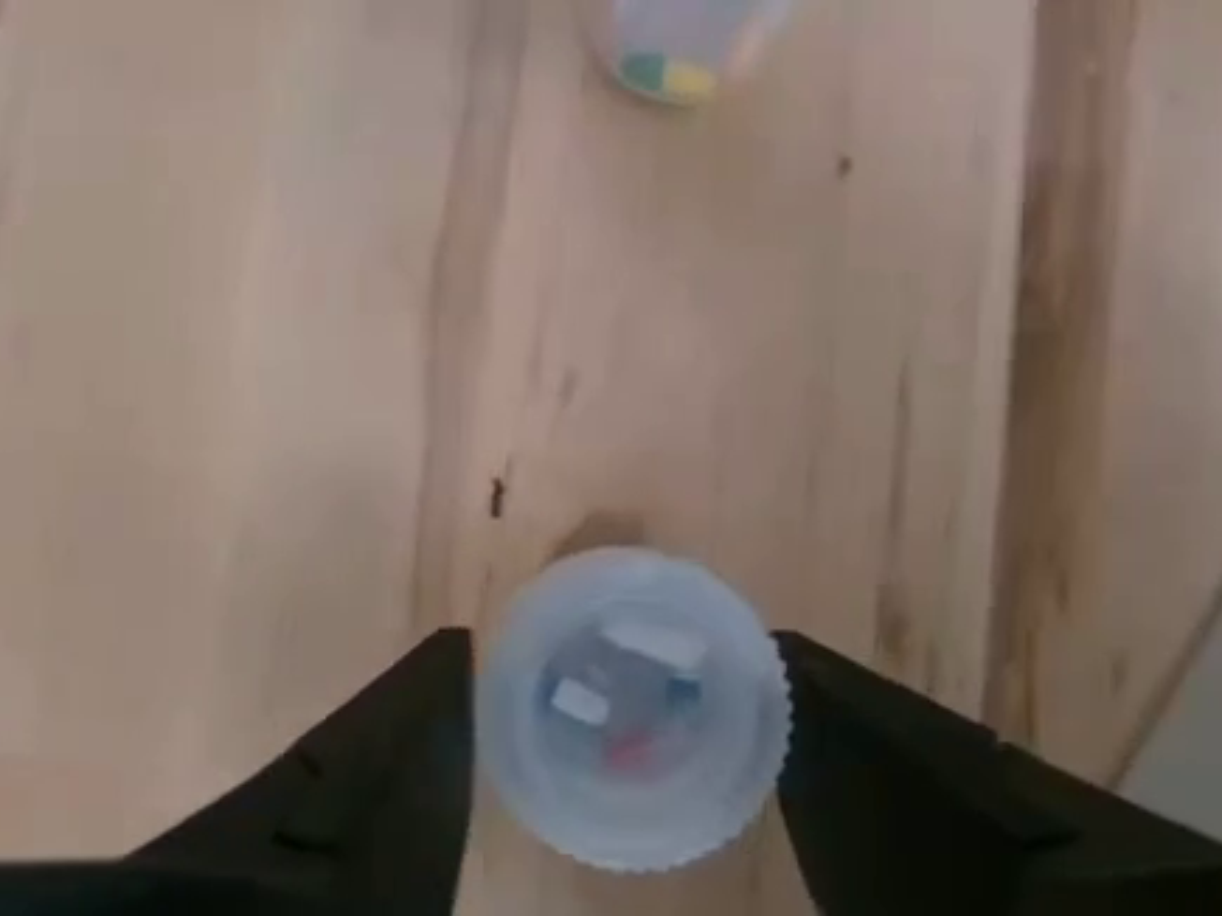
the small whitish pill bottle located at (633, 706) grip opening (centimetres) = 3.3
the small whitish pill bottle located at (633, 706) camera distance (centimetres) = 9.1
